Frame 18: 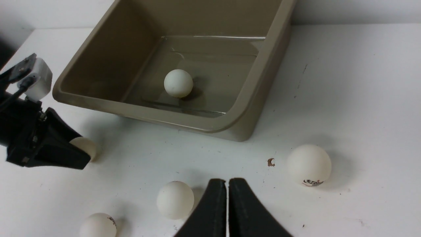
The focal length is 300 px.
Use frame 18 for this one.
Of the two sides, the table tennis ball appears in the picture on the right.
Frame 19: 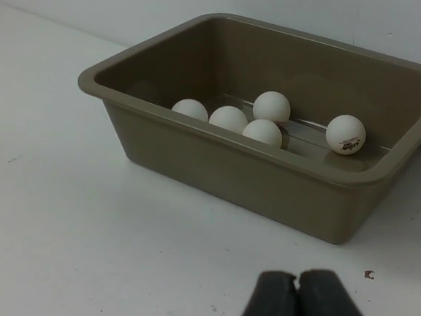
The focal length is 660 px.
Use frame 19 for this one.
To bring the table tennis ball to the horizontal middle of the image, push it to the left.
